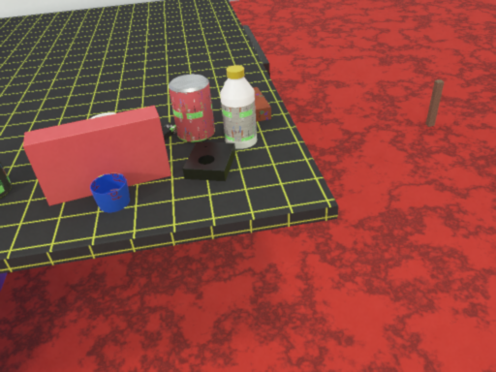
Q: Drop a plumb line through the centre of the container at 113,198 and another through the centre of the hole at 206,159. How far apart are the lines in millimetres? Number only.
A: 164
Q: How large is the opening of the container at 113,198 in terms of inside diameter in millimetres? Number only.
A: 53
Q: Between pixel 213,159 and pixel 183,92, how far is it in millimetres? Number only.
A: 131
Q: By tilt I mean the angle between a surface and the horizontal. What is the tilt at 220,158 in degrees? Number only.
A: 0
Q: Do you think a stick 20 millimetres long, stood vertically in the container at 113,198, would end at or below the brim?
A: Yes
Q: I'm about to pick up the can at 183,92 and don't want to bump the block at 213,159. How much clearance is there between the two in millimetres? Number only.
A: 29
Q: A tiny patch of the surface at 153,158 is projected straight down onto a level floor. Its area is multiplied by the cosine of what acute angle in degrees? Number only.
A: 90
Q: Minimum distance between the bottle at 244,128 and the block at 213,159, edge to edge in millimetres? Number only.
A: 15
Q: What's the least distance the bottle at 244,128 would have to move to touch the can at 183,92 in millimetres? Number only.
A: 28
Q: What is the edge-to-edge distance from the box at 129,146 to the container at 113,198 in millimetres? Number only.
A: 7
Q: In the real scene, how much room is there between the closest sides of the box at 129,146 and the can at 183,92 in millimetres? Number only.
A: 71
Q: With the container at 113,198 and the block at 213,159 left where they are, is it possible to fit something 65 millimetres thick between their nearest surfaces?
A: Yes
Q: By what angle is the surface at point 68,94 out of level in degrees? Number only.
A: 0
